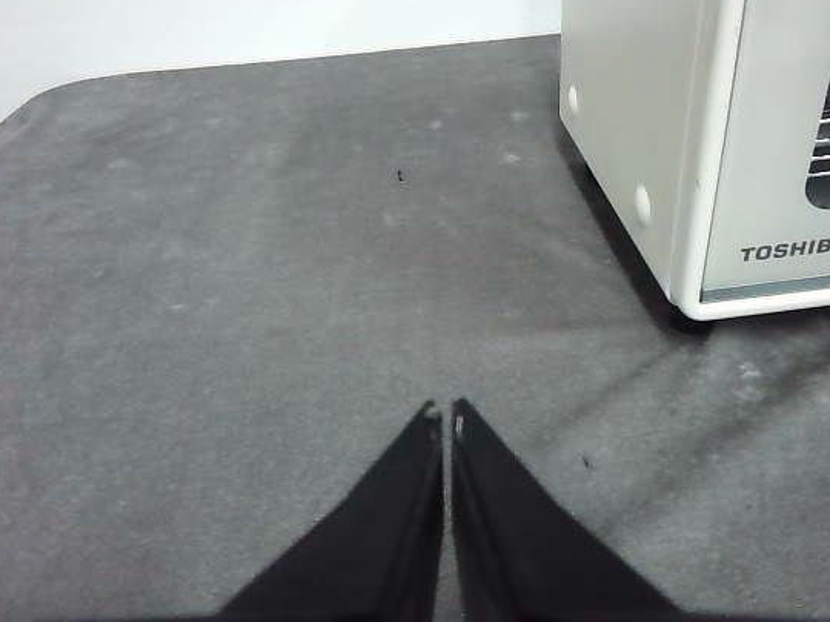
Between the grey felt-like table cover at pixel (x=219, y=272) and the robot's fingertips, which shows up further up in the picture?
The grey felt-like table cover at pixel (x=219, y=272) is further up in the picture.
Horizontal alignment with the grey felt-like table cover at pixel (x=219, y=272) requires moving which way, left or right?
Left!
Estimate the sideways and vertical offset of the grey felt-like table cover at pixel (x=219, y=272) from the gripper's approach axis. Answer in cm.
You'd move 12.3 cm to the left and 6.9 cm down.
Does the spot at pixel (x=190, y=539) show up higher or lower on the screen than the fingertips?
In the 2D image, the spot at pixel (x=190, y=539) appears lower than the fingertips.
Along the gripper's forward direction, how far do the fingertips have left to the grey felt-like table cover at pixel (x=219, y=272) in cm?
Roughly 23.4 cm ahead of the tips.
